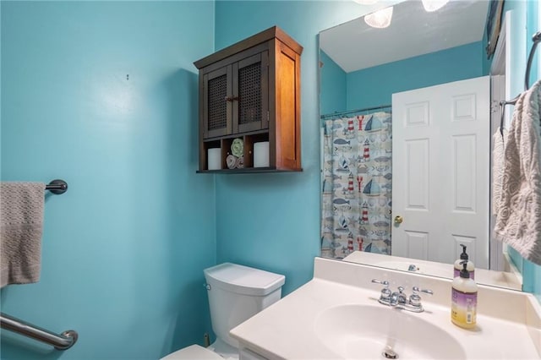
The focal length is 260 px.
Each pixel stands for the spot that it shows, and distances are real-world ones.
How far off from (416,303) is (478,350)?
0.21 metres

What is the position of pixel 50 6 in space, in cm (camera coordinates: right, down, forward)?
(-83, -65, 97)

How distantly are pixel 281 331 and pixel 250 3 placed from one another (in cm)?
155

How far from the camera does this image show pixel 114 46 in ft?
3.74

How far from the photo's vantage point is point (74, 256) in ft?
3.37

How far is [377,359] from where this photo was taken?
0.76 meters

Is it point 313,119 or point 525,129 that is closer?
point 525,129

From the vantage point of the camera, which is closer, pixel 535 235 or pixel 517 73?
pixel 535 235

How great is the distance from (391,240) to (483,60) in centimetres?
69

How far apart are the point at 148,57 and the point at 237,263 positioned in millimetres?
1169

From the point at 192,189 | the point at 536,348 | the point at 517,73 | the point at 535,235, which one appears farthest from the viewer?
the point at 192,189

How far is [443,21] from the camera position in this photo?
933 mm

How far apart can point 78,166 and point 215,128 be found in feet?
1.95

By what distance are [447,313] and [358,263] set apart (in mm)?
321

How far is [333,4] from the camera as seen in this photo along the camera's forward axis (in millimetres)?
1133

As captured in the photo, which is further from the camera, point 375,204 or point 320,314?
point 375,204

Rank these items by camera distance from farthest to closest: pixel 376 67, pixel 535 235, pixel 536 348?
pixel 376 67 → pixel 536 348 → pixel 535 235

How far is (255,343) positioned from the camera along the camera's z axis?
2.19 ft

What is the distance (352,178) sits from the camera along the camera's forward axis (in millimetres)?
1093

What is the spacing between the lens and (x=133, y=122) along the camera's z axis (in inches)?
47.6

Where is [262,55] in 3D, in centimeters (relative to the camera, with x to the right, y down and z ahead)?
(-3, -53, 109)

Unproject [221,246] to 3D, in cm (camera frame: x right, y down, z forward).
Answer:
(-30, 40, 156)

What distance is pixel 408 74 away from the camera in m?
0.97
